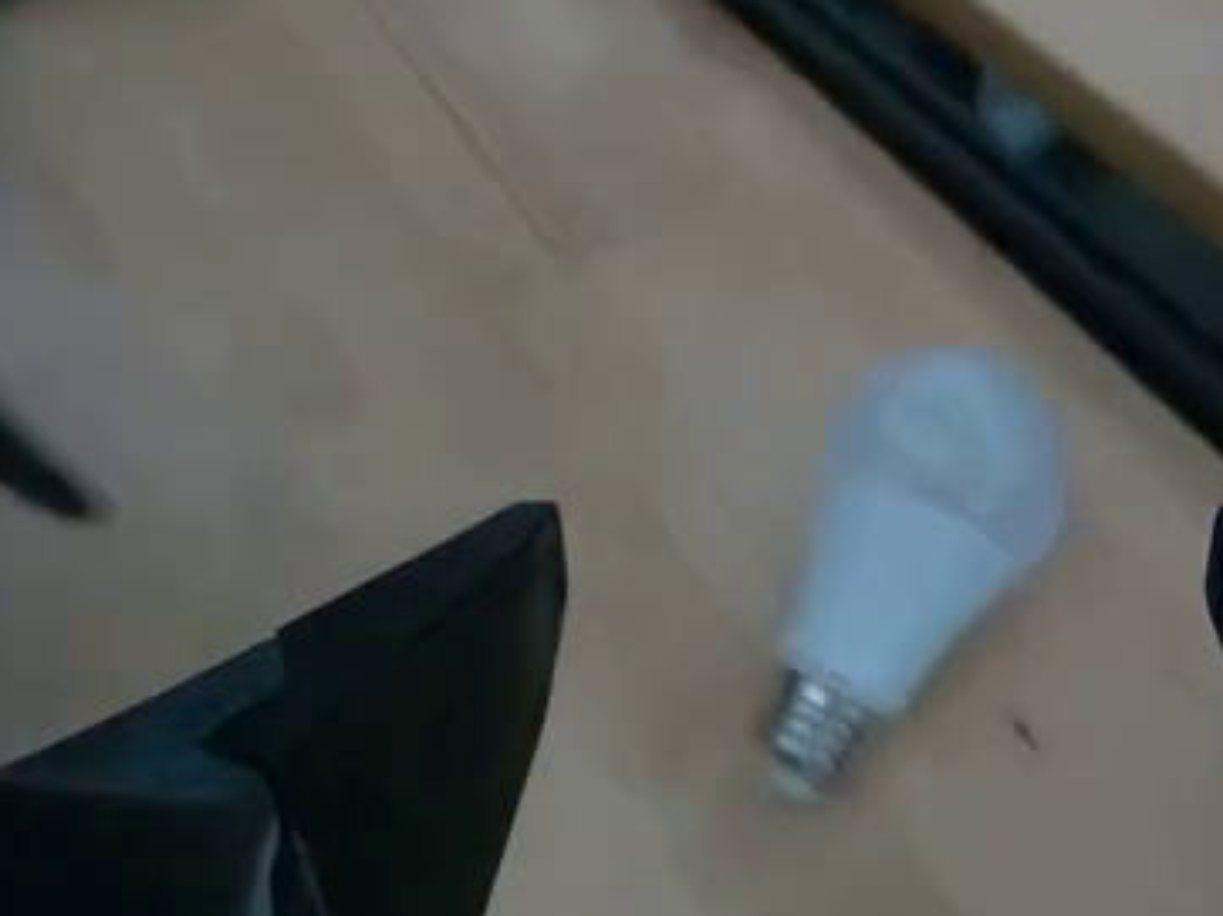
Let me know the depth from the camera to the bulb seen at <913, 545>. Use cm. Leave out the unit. 24.8
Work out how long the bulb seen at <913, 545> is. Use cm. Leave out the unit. 9.0
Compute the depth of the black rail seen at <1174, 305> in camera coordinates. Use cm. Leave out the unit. 29.8
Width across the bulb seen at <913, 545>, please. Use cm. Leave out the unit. 4.6
